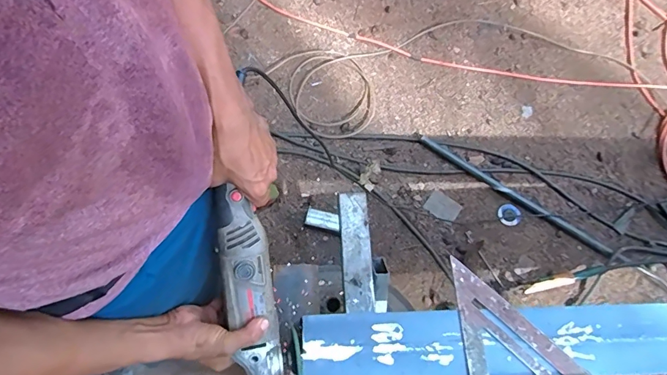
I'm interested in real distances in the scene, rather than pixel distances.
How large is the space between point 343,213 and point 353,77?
0.845 metres

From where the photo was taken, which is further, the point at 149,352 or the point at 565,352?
the point at 565,352

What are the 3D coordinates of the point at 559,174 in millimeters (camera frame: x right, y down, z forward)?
(782, -46, 1491)

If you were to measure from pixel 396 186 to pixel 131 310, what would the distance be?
42.46 inches

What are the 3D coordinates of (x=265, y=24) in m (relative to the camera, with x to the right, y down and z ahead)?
(-0.271, -0.651, 1.673)

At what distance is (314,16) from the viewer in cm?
168.9

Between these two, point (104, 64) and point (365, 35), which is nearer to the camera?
point (104, 64)

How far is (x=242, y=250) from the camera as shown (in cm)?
52.2

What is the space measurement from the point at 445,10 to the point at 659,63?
85.6cm

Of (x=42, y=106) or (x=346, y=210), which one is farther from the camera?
(x=346, y=210)

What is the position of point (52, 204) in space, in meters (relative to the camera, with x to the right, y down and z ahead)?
(-0.176, 0.011, 0.262)

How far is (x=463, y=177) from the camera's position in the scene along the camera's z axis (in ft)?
4.816

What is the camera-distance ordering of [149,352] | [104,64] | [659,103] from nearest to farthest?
[104,64], [149,352], [659,103]

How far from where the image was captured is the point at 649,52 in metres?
1.704

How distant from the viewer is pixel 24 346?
36.1 cm

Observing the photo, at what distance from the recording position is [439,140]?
1.505 meters

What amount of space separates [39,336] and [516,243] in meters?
1.351

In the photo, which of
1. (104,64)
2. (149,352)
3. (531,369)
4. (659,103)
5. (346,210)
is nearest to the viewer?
(104,64)

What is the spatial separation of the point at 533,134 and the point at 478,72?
0.312 meters

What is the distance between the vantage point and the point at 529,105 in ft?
5.227

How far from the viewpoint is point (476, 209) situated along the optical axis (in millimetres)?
1442

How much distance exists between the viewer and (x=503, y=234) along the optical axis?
142.8 centimetres

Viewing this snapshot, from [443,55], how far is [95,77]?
1.595m
